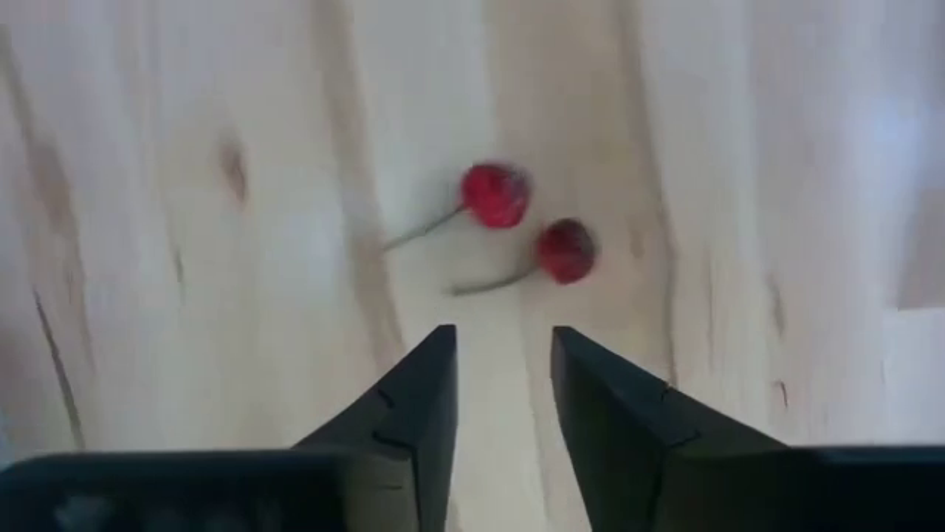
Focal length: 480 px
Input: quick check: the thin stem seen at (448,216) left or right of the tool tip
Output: Left
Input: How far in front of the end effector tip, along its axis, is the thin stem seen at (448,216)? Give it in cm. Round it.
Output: About 7 cm
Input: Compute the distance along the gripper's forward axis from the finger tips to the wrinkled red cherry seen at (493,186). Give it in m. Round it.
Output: About 0.06 m
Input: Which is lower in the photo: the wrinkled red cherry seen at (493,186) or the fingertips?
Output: The fingertips
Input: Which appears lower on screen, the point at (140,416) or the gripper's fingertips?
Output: The point at (140,416)
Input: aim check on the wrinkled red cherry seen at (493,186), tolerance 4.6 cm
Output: Yes
